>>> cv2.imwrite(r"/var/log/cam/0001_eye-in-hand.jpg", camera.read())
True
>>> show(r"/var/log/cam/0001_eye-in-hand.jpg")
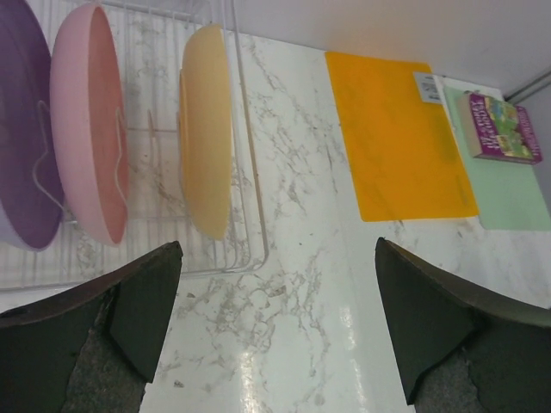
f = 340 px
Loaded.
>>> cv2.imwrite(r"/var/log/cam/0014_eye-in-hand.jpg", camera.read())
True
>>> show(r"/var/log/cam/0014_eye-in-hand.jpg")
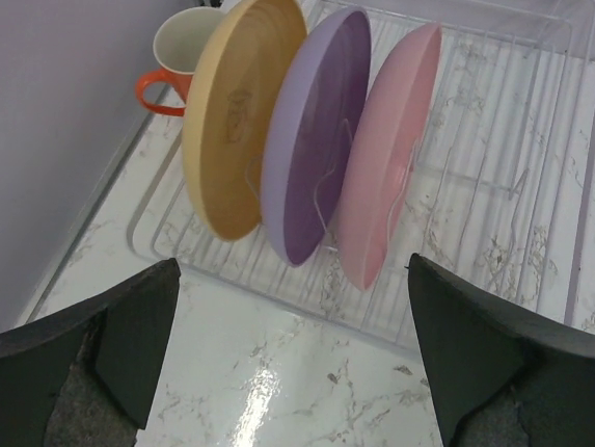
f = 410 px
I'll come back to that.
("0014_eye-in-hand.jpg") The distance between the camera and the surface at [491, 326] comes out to 3 inches.
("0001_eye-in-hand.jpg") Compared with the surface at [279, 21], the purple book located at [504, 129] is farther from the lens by 7 inches.
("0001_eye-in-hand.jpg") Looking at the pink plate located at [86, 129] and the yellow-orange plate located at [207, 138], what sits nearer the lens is the pink plate.
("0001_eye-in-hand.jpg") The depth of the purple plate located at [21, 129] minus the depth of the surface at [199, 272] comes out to -5 inches.
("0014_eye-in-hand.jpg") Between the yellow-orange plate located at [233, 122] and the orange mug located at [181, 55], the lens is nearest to the yellow-orange plate.
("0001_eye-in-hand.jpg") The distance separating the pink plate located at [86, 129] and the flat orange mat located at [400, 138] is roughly 20 inches.
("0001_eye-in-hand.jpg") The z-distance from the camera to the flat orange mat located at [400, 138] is 23 inches.
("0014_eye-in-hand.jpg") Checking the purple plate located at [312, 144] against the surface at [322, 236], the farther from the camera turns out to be the surface at [322, 236].
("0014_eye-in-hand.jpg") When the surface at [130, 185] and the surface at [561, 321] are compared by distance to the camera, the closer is the surface at [561, 321].
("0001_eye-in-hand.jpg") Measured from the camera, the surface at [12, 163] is 10 inches away.
